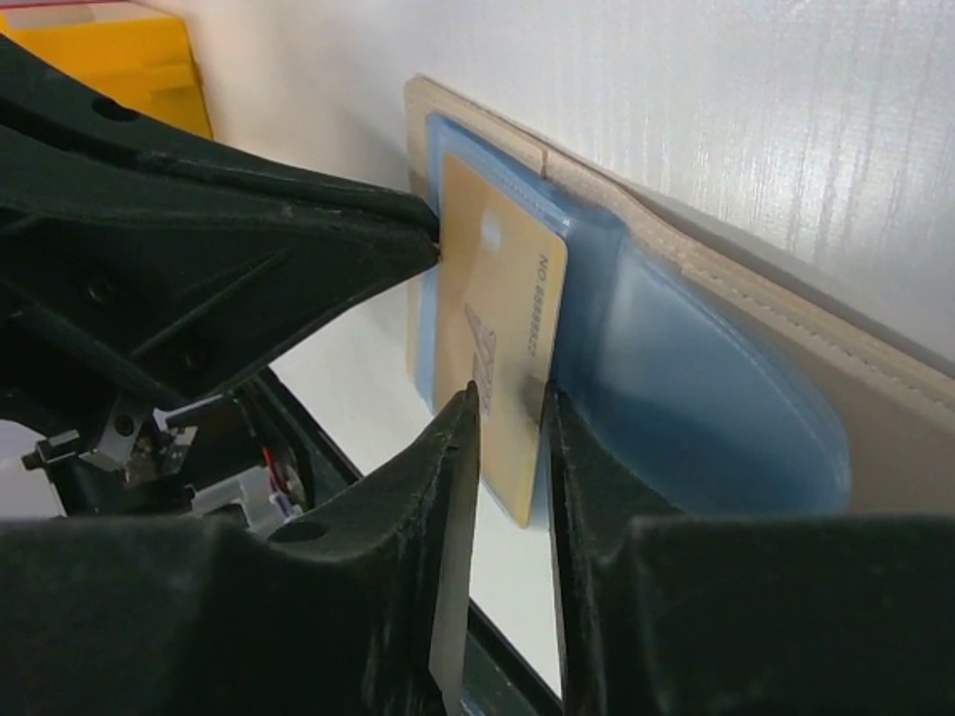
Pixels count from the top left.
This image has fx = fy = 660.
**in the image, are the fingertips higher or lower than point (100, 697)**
higher

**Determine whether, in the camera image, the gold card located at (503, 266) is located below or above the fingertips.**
above

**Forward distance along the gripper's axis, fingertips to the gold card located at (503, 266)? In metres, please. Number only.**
0.025

